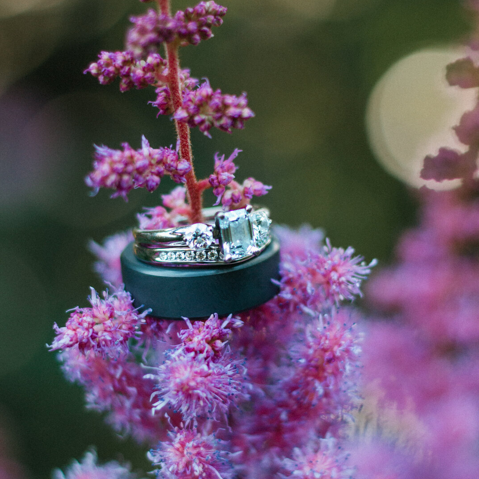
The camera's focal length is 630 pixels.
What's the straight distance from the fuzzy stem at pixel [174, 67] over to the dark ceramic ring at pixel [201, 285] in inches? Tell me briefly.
~1.2 inches

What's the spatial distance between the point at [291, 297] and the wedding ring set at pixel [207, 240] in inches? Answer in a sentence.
It comes to 0.7 inches.

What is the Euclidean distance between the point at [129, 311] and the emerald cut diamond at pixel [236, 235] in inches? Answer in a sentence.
It comes to 0.7 inches.

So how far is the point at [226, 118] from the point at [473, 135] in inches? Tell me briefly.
About 2.0 inches, straight-line.

